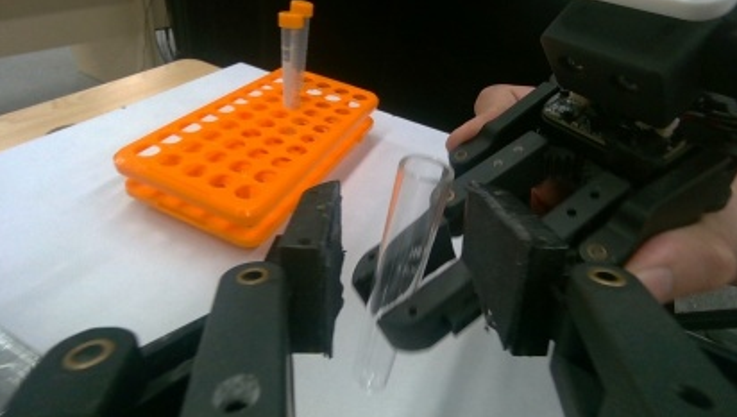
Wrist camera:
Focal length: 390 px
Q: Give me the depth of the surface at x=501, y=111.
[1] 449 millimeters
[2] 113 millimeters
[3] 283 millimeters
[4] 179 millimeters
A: [4] 179 millimeters
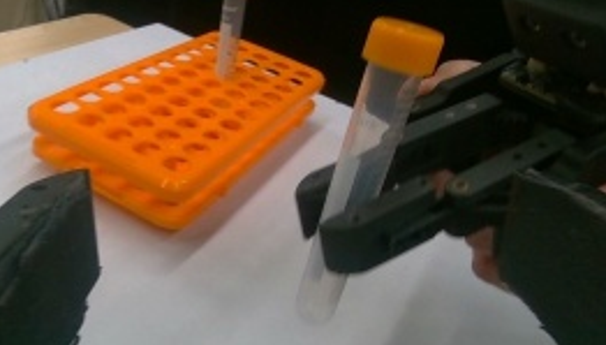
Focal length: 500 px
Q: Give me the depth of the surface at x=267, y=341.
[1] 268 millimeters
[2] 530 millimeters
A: [1] 268 millimeters
